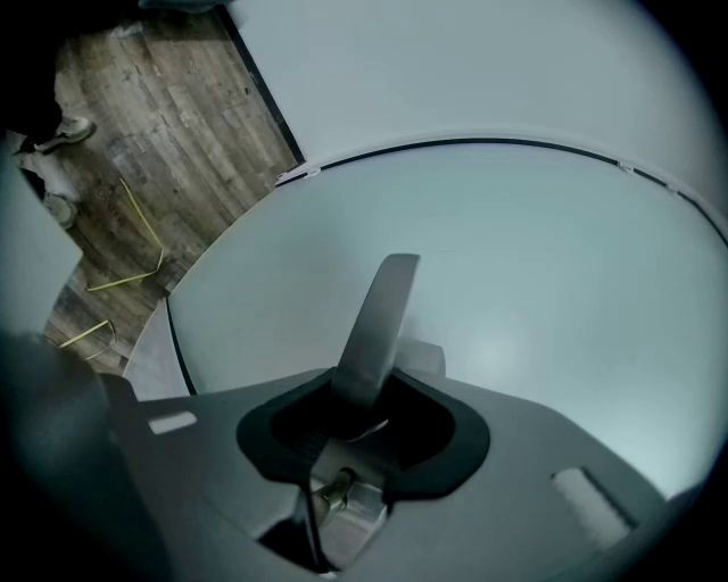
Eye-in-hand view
Query: Now find how far the door located at (513,250) is from the spot at pixel (511,206).
Result: 3.9 inches
Query: Measure how far the spot at pixel (238,343) and the spot at pixel (521,337) are from each other.
Result: 12.7 inches
Query: Estimate the camera's range to the door located at (513,250).
Result: 6.0 inches
